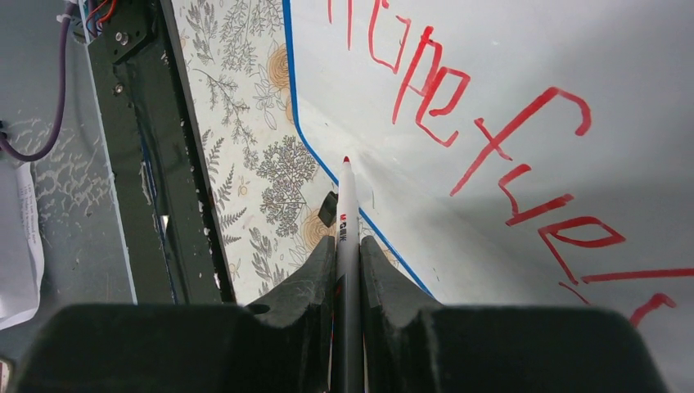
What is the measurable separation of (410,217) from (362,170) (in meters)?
0.04

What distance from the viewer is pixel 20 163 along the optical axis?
0.49 metres

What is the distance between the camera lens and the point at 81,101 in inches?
17.09

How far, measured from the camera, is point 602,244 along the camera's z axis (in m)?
0.10

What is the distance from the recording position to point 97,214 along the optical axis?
415 millimetres

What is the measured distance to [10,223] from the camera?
1.531 ft

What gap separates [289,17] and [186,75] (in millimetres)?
232

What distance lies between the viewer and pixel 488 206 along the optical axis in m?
0.13

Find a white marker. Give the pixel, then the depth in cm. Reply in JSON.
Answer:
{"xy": [347, 205], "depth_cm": 15.6}

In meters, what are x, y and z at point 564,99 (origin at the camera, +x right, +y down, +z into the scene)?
(0.052, -0.024, 0.085)

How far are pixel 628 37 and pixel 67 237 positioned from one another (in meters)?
0.56

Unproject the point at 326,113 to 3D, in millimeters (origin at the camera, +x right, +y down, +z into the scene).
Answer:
(-14, -50, 205)

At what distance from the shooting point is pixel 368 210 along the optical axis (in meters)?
0.24

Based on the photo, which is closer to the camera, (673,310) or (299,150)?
(673,310)

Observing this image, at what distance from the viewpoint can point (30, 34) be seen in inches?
19.33

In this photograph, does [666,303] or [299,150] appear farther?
[299,150]

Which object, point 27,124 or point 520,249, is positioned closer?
point 520,249

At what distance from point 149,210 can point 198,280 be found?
0.10 m
